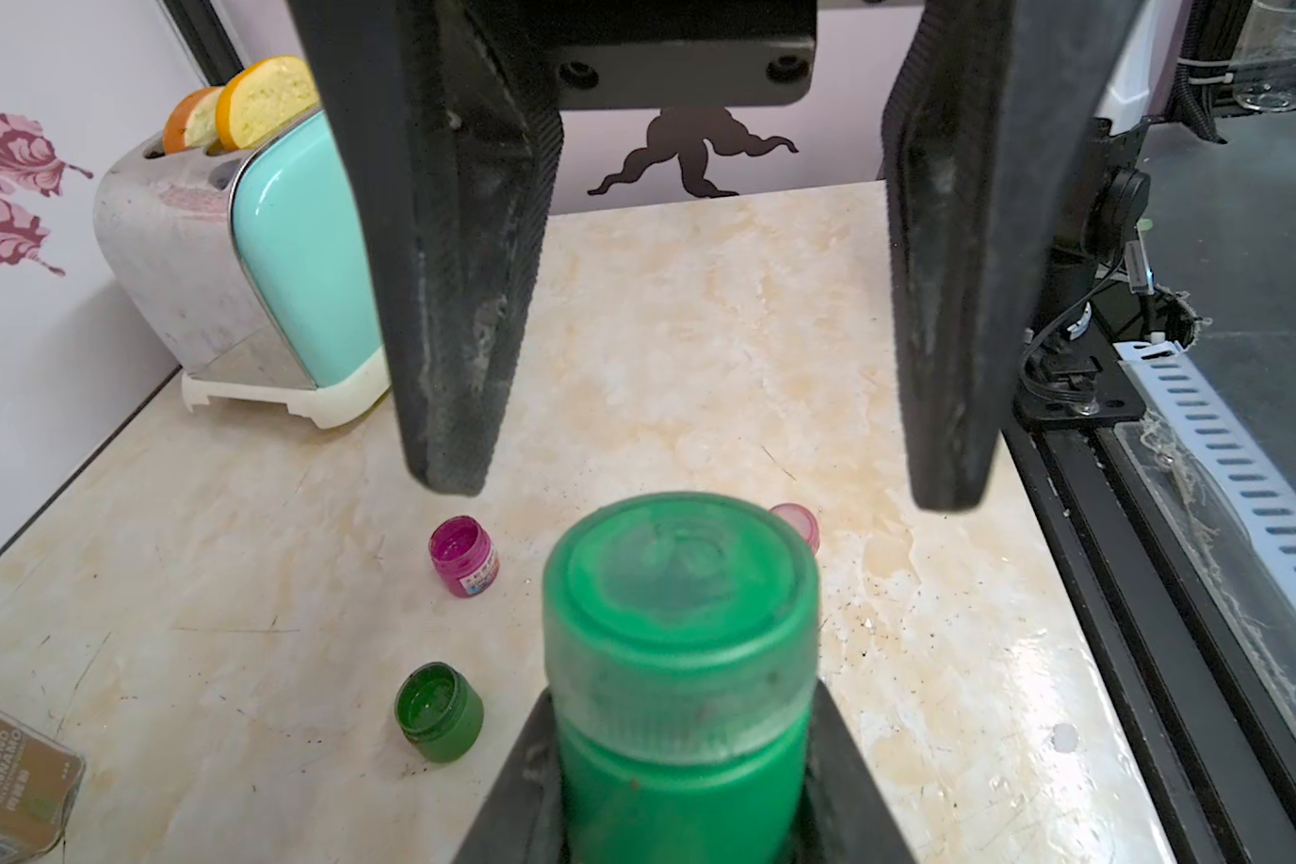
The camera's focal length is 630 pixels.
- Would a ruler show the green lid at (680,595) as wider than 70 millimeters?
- no
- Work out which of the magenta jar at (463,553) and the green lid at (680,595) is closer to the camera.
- the green lid
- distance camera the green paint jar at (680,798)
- 6.6 centimeters
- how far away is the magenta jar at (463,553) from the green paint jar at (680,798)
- 33.5 centimeters
